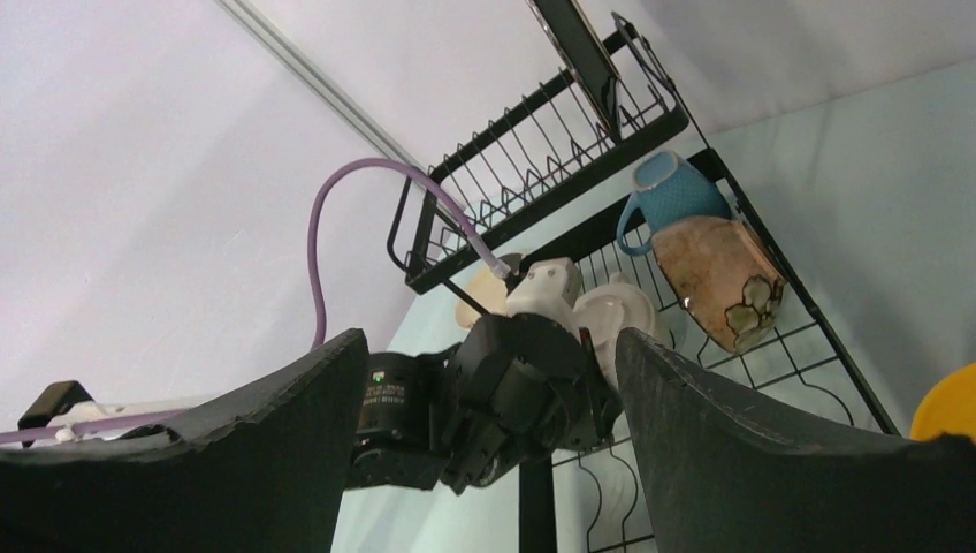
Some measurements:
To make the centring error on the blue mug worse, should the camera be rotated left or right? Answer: left
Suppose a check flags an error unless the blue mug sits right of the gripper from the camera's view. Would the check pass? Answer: yes
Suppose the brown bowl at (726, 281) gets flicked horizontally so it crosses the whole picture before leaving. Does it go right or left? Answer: left
